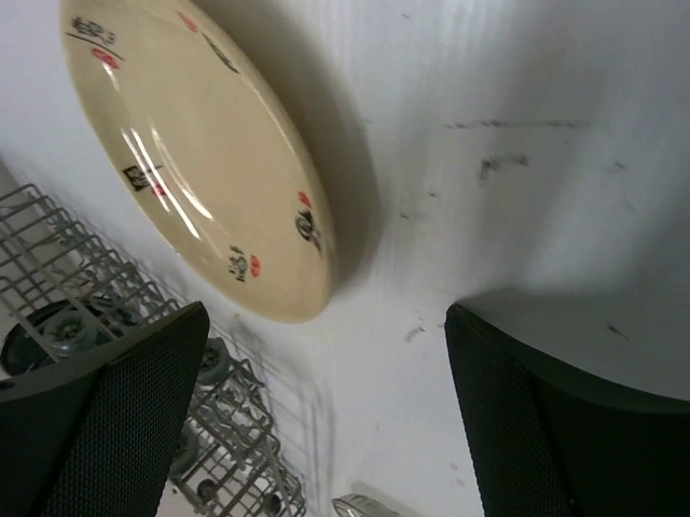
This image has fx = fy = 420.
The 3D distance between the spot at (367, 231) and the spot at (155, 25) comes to 10.1 cm.
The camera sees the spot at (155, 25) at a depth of 14.3 cm.
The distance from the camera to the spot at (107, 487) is 8.4 cm.
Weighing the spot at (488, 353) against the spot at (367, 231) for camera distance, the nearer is the spot at (488, 353).
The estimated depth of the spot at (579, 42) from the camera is 7.6 cm.
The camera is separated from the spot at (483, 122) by 9.7 cm.
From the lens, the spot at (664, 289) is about 9.3 cm away.
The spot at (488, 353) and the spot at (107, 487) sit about 8.9 cm from each other.
